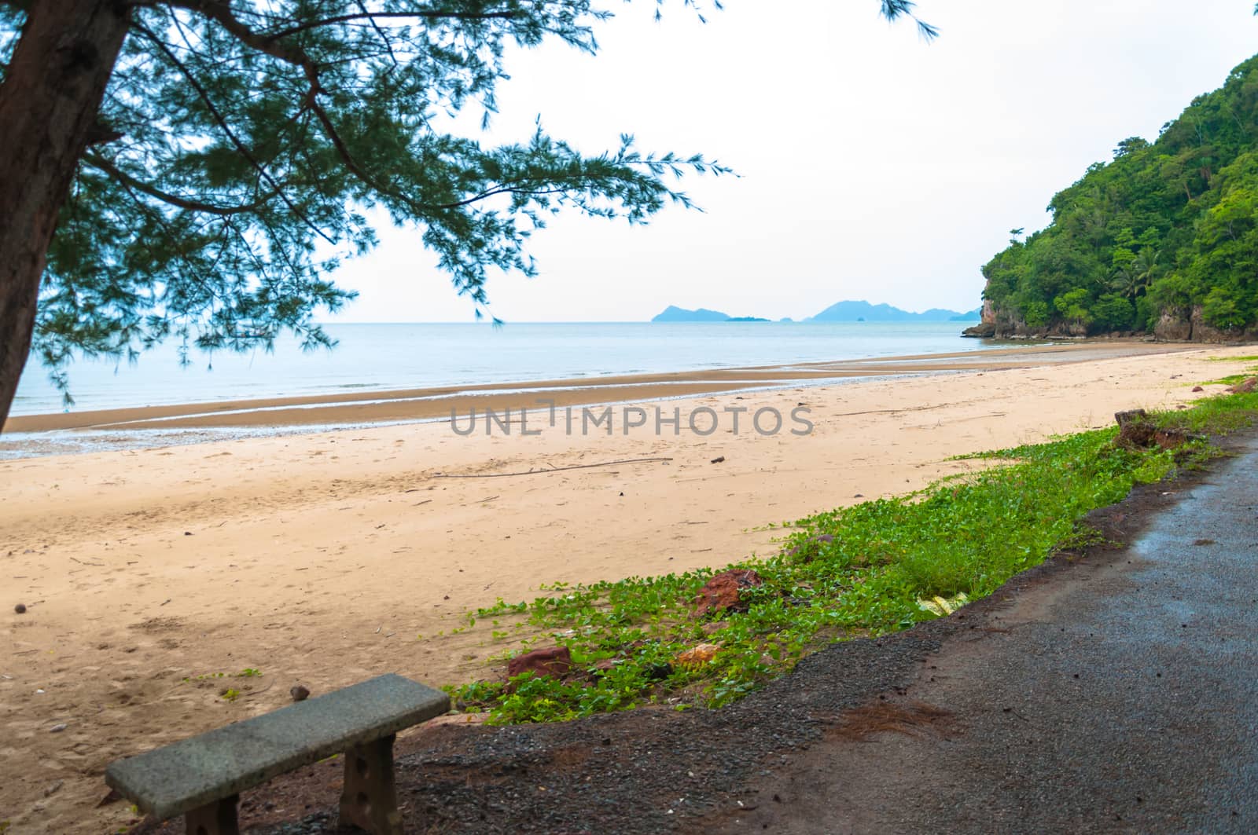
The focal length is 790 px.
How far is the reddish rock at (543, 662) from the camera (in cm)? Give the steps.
Edge pixels: (508, 663), (571, 663)
True span ≈ 34.6 cm
Span in pixels = 571 - 508 = 63 px
Depth = focal length * true span / span in pixels = 790 * 34.6 / 63 = 433.9 cm
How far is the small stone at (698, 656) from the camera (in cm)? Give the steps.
Edge pixels: (680, 664), (719, 645)
True span ≈ 23.4 cm
Span in pixels = sqrt((719 - 680)^2 + (664 - 645)^2) = 43 px
Depth = focal length * true span / span in pixels = 790 * 23.4 / 43 = 429.9 cm
